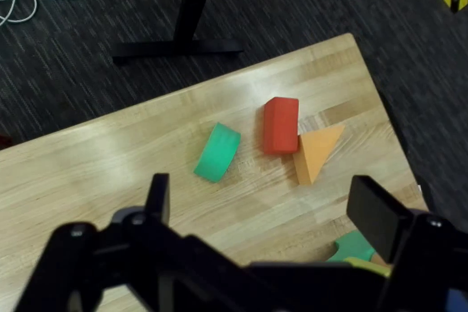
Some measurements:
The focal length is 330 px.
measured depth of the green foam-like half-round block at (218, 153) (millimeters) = 436
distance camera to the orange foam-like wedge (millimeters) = 462
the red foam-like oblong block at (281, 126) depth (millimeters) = 454
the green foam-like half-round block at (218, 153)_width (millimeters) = 41
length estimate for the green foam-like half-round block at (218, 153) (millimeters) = 78
